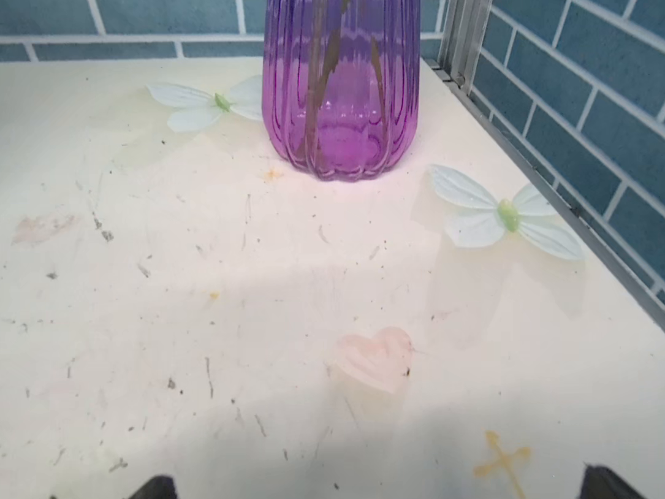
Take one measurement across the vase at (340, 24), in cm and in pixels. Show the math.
Actual span ≈ 9.1 cm
Opposite edges: (266, 23), (419, 26)
Apparent span = √((419 − 266)² + (26 − 23)²) = 153 px
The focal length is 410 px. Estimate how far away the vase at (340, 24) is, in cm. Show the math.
Depth = focal length × actual span / apparent span = 410 × 9.1 / 153 = 24.4 cm
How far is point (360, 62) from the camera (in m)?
0.252
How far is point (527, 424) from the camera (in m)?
0.182
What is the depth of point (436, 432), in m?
0.175
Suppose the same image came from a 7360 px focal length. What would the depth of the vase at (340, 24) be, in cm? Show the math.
Depth = focal length × actual span / apparent span = 7360 × 9.1 / 153 = 437.8 cm
